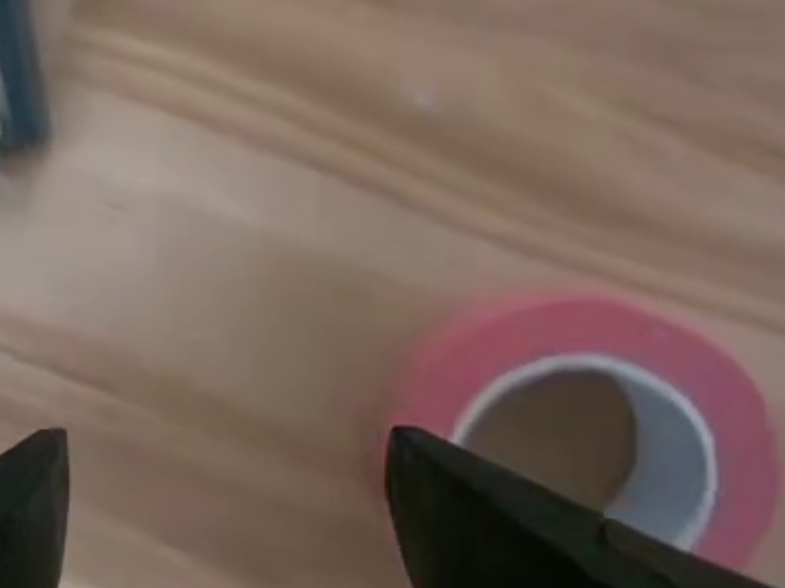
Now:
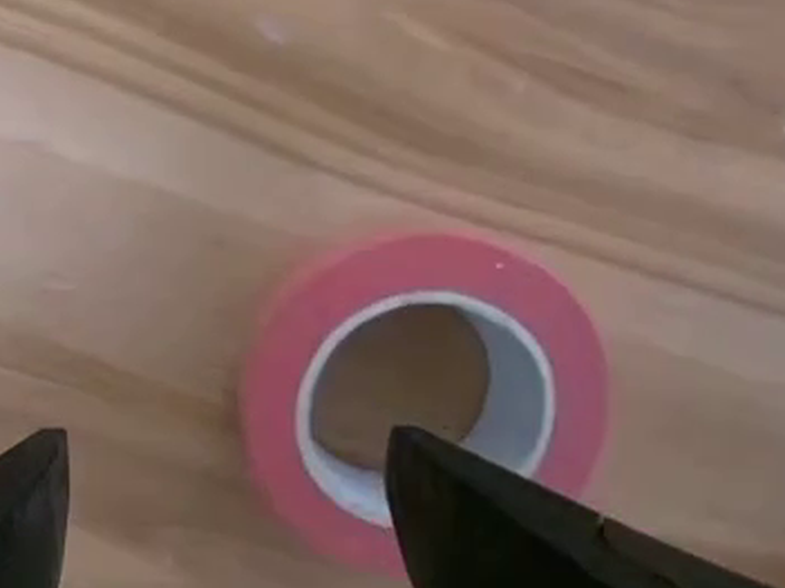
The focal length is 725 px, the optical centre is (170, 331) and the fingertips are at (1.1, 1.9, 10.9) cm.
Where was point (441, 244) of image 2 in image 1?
[597, 308]
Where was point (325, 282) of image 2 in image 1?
[473, 341]
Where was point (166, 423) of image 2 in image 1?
[301, 474]
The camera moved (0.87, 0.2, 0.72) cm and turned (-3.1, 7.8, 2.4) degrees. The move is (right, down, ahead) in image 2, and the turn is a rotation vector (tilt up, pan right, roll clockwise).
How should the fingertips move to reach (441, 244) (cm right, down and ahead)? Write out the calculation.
In image 1: (597, 308)
Lens distortion: small, but the parallax is too slight for a reliable depth
Depth: about 11.9 cm
Right of the camera = (x - centre x) * depth / focal length = (441 - 170) * 11.9 / 725 = 4.4 cm
Down from the camera = (y - centre y) * depth / focal length = (244 - 331) * 11.9 / 725 = -1.4 cm
From the fingertips = (right, down, depth) - fingertips = (4.4, -1.4, 11.9) - (1.1, 1.9, 10.9) = (3.3, -3.3, 1.0) cm
Is that point where the fingertips would close? no
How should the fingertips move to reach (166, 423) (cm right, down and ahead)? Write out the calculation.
In image 1: (301, 474)
Lens distortion: small
Corrected for the turn = (301, 474) rotated by (3.1, -7.8, -2.4) degrees = (205, 428)
Parallax in x = 205 - 166 = 39 px
Pixels from centre = 205 - 170 = 35 px
Depth = (focal length * move right - pixels from centre * move ahead) / parallax = (725 * 0.87 - 35 * 0.72) / 39 = (630.75 - 25.2) / 39 = 605.55 / 39 = 15.5 cm
Right of the camera = (x - centre x) * depth / focal length = (166 - 170) * 15.5 / 725 = -0.1 cm
Down from the camera = (y - centre y) * depth / focal length = (423 - 331) * 15.5 / 725 = 2.0 cm
From the fingertips = (right, down, depth) - fingertips = (-0.1, 2.0, 15.5) - (1.1, 1.9, 10.9) = (-1.2, 0.1, 4.6) cm
Is that point where the fingertips would close? no
